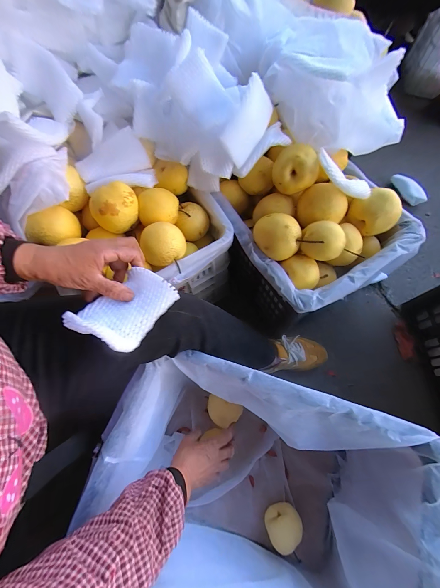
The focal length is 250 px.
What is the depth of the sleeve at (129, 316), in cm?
30.3
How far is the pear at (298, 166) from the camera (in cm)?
49.5
